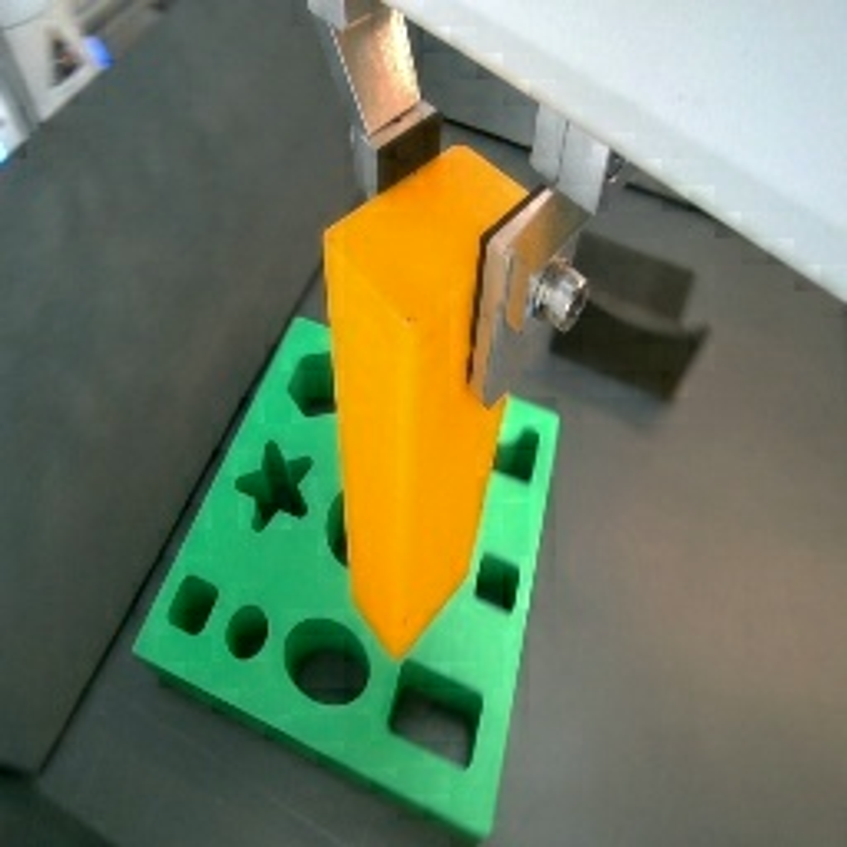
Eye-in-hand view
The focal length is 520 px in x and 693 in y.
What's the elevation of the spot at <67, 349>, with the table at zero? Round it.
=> 10 cm
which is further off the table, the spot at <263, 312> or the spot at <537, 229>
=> The spot at <537, 229>
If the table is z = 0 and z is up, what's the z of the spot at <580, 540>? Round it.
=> 0 cm
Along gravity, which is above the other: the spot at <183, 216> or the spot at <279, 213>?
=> The spot at <183, 216>
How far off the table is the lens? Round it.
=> 38 cm
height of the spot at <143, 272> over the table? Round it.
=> 9 cm
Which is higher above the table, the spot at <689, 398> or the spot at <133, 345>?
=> The spot at <133, 345>
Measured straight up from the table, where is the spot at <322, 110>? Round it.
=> 6 cm
